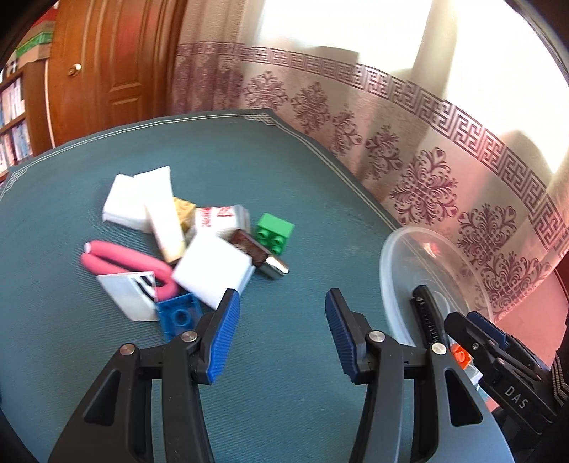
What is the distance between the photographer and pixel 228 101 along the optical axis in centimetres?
61.0

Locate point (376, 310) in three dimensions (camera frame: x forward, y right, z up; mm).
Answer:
(206, 100, -76)

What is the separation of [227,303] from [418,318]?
21.8cm

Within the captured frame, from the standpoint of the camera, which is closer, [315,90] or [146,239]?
[146,239]

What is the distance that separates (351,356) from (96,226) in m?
0.276

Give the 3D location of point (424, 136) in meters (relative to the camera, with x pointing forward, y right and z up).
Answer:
(0.240, 0.206, 0.146)

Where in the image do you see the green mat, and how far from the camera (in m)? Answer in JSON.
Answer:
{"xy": [231, 153], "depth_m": 0.340}

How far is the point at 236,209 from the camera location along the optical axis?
21.1 cm

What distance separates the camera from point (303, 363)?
15.8 cm

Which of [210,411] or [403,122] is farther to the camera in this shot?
[403,122]

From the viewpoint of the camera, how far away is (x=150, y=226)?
0.629ft

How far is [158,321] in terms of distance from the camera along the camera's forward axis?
0.495 ft

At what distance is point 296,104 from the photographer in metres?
0.506

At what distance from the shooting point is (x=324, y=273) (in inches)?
8.78

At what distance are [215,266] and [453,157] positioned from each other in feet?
1.051

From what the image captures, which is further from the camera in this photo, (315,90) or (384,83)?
(315,90)

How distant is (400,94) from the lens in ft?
0.854
